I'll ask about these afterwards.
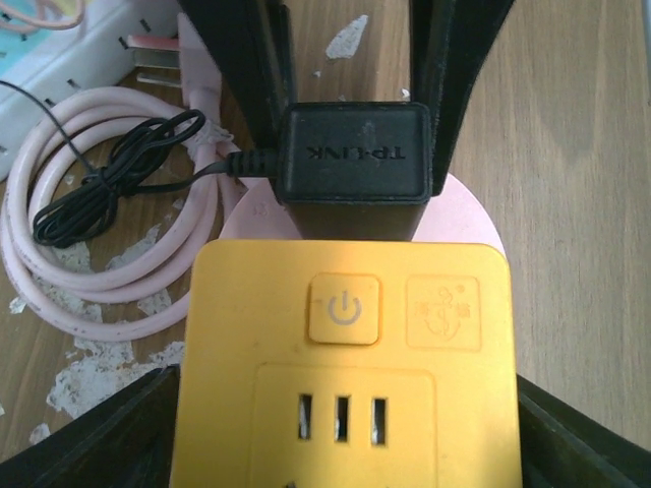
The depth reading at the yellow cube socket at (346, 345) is 3 inches.
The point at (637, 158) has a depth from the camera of 6 inches.
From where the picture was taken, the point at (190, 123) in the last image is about 7 inches away.
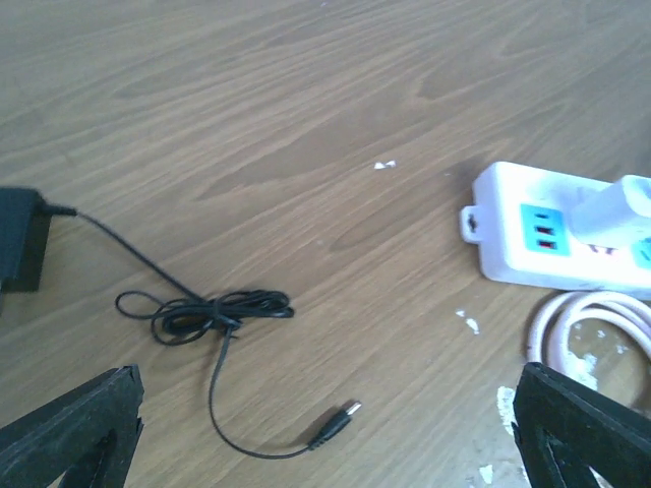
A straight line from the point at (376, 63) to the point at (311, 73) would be 2 inches long.
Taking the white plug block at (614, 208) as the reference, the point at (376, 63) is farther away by 4 inches.
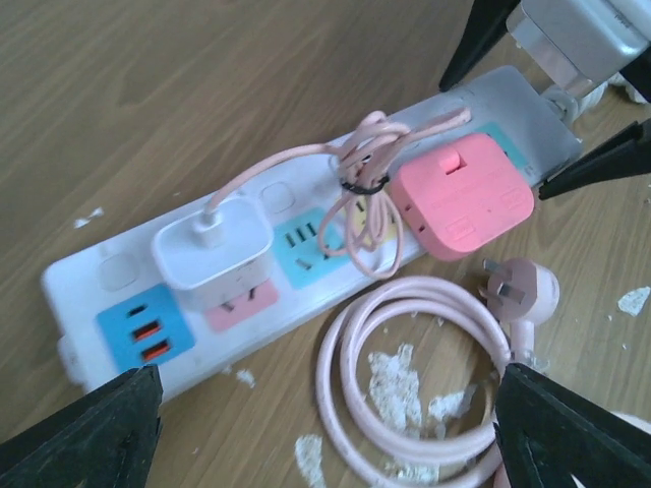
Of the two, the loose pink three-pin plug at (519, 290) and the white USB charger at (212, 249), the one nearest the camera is the white USB charger.
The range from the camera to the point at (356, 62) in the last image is 11 inches.
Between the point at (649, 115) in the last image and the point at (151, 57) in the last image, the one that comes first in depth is the point at (151, 57) in the last image.
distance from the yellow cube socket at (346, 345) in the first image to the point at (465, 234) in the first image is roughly 3 inches
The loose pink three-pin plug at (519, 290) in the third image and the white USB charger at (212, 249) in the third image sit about 6 inches from each other.
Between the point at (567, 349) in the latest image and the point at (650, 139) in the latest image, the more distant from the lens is the point at (567, 349) in the latest image.
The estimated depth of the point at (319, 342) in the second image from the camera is 9 inches.
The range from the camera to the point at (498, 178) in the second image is 10 inches.
